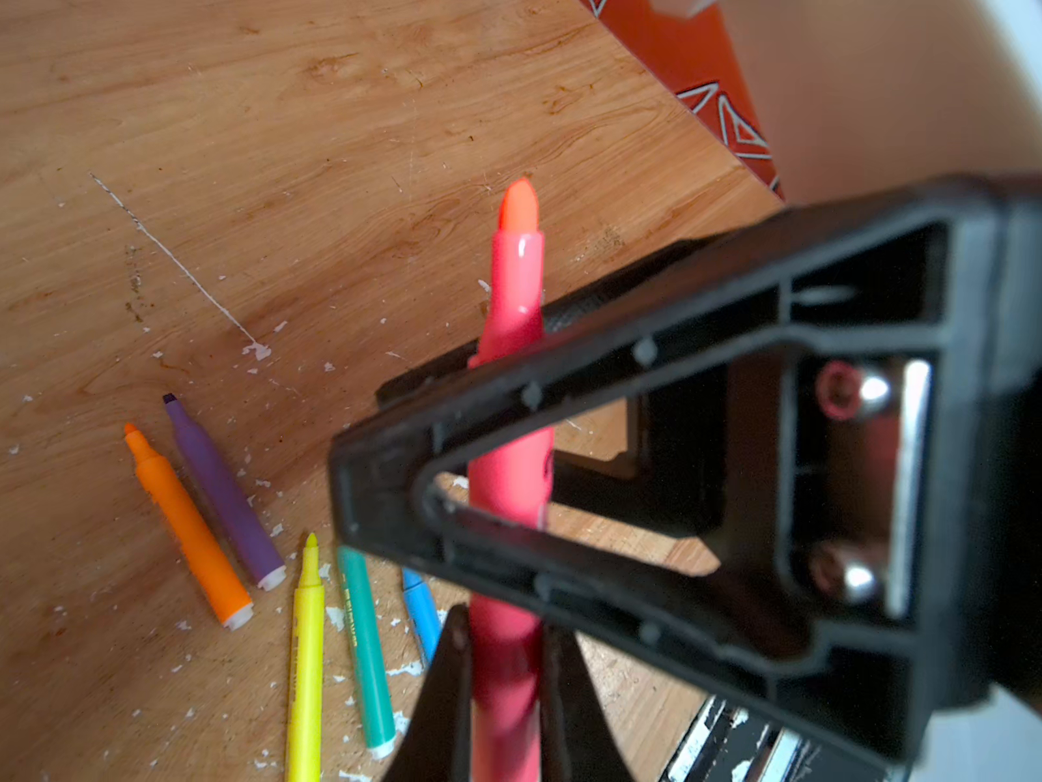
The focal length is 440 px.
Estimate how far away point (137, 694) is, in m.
0.21
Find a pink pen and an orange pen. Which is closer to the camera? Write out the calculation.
Pink pen: at (503, 742), depth: about 7.9 cm
Orange pen: at (204, 555), depth: about 23.2 cm
Depths: 7.9 < 23.2
Closer: pink pen
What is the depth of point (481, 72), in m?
0.46
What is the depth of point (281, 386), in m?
0.28
